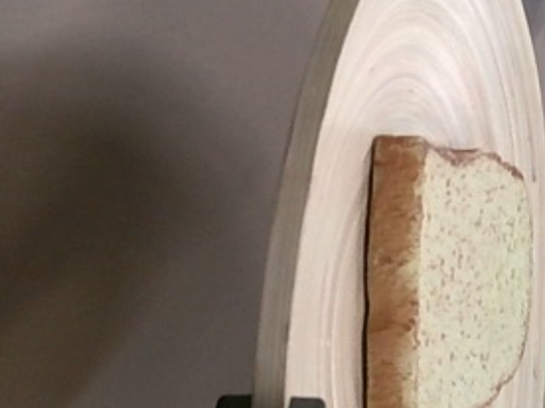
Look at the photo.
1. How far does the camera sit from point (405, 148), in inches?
Maybe 9.0 in.
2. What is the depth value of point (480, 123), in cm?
Close to 28.6 cm.
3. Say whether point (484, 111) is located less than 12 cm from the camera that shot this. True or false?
False.
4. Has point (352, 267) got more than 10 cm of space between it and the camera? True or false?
True.
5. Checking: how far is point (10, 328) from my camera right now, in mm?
About 274 mm from the camera.
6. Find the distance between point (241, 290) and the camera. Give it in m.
Looks like 0.389 m.
